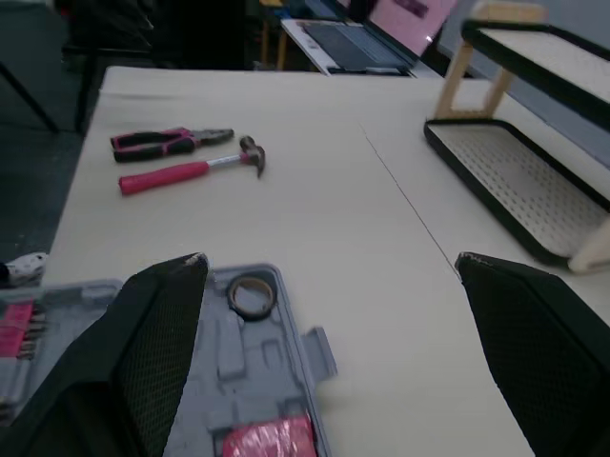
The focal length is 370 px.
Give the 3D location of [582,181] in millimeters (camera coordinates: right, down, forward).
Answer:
(382, -67, 508)

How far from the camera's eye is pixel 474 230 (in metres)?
0.44

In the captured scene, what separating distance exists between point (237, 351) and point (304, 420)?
0.07 meters

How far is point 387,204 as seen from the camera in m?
0.46

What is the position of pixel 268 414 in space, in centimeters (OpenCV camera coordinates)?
(-2.6, 12.7, 25.4)

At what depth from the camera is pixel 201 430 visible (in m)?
0.24

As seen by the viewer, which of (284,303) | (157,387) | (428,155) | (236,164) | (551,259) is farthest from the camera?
(428,155)

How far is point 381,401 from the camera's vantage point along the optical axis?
279 mm

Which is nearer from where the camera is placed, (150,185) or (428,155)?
(150,185)

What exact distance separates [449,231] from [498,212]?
7.2 cm

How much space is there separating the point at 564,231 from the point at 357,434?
354mm

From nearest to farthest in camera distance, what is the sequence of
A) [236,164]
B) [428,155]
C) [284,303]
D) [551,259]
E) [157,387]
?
[157,387] < [284,303] < [551,259] < [236,164] < [428,155]

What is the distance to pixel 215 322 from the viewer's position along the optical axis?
0.30 meters

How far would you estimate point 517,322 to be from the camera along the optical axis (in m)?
0.08

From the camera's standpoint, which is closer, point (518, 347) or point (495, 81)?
point (518, 347)

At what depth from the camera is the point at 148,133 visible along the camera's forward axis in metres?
0.49

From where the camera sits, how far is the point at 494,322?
0.280 feet

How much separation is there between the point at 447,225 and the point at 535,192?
0.15 meters

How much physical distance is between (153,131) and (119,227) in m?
0.17

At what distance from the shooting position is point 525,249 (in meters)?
0.43

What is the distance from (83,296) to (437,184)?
431 millimetres

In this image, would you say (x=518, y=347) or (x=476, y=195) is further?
(x=476, y=195)

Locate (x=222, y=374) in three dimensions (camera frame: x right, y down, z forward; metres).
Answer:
(-0.060, 0.105, 0.268)
